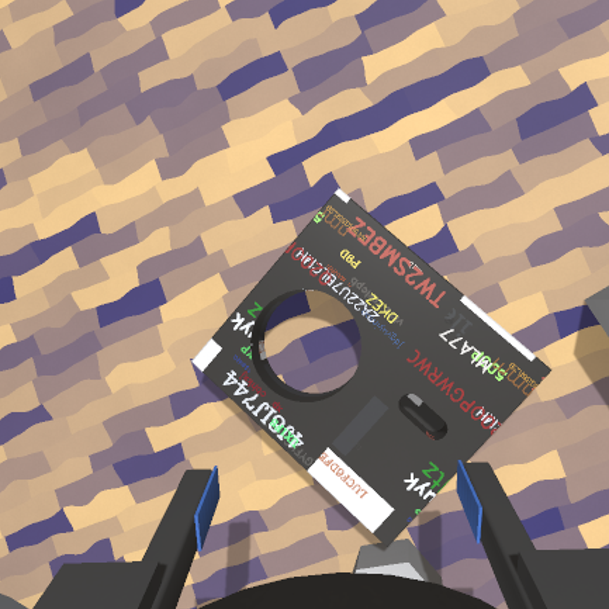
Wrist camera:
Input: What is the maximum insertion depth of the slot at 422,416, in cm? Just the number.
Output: 1.1
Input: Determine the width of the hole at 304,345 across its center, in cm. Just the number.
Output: 4.0
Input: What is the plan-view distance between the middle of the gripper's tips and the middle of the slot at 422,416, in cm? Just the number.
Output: 2.4
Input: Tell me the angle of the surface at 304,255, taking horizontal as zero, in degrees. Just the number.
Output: 0
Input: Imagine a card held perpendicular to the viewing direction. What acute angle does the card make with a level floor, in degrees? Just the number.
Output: 12
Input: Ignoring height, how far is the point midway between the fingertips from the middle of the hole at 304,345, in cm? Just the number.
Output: 3.6
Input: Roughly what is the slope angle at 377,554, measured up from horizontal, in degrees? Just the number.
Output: 90
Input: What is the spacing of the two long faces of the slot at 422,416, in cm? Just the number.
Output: 0.8
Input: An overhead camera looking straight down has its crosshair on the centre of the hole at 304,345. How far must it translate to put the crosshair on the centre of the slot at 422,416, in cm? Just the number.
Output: 4.8
